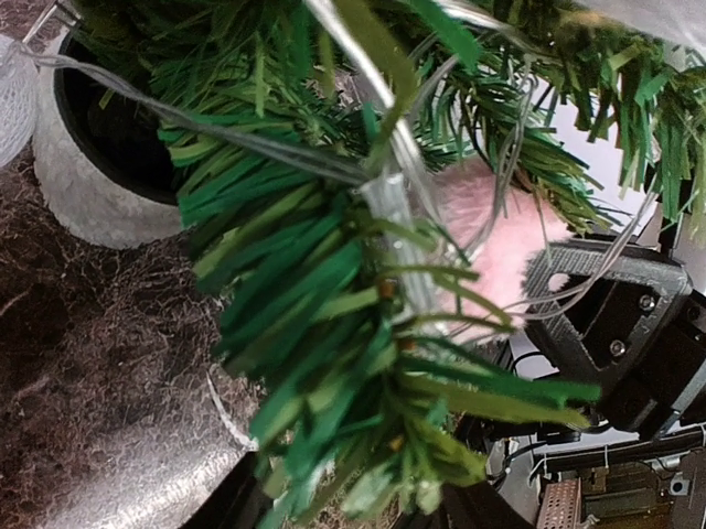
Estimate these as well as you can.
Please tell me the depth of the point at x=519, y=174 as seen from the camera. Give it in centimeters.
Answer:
9.3
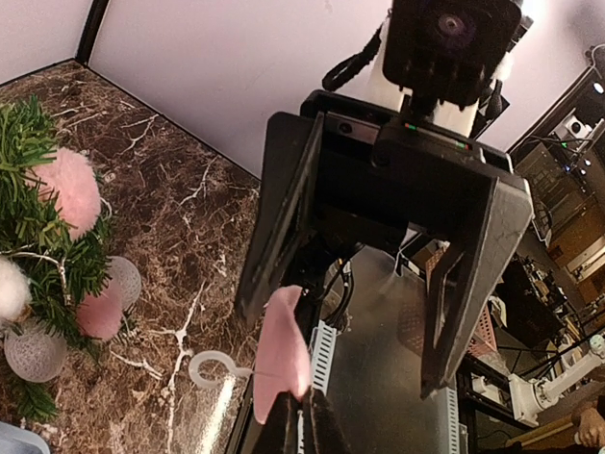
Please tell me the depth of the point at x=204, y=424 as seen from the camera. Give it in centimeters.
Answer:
34.1
